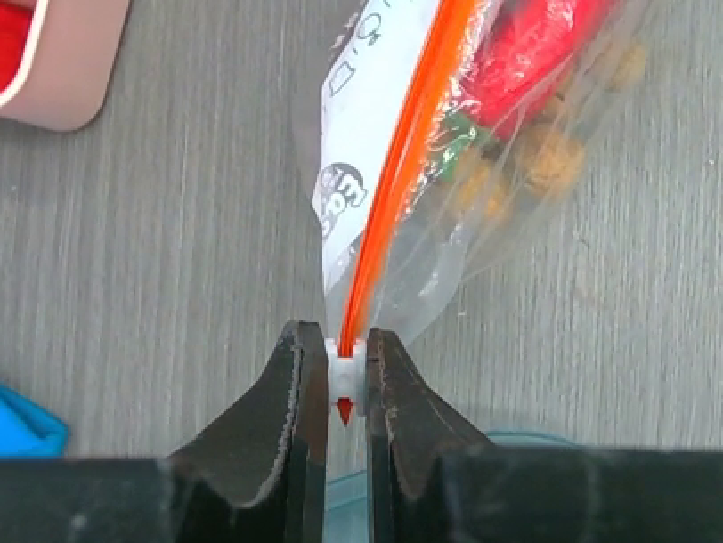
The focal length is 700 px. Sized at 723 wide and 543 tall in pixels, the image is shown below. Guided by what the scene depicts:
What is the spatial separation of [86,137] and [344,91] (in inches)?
9.41

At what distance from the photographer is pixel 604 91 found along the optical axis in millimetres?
349

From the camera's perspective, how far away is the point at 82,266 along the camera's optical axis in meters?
0.39

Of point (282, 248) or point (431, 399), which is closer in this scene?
point (431, 399)

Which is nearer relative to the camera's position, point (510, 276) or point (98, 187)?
point (510, 276)

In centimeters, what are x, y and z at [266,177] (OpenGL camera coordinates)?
(-5.1, 5.1, -37.7)

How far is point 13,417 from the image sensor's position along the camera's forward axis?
14.84 inches

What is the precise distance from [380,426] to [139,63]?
1.156 feet

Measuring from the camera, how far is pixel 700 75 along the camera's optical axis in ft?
1.12

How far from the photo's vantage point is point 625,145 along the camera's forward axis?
0.35 meters

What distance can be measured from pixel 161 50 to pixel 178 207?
90 millimetres

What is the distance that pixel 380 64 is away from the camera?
20.7 centimetres

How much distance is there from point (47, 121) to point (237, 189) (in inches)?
4.08

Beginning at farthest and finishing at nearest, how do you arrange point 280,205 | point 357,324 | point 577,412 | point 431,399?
point 280,205 > point 577,412 > point 357,324 > point 431,399

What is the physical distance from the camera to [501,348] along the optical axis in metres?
0.35

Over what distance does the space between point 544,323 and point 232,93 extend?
206mm

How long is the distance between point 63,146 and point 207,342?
141 millimetres

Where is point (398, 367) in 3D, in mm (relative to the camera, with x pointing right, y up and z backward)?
(6, -16, -117)

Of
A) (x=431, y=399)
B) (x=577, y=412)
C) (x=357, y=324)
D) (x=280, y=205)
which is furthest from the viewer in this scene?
(x=280, y=205)

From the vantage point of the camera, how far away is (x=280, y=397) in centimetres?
10.2

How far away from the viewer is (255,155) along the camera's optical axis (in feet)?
1.24

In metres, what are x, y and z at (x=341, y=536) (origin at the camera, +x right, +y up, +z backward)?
(-0.011, -0.138, -0.365)

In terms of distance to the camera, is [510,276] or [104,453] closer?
[510,276]
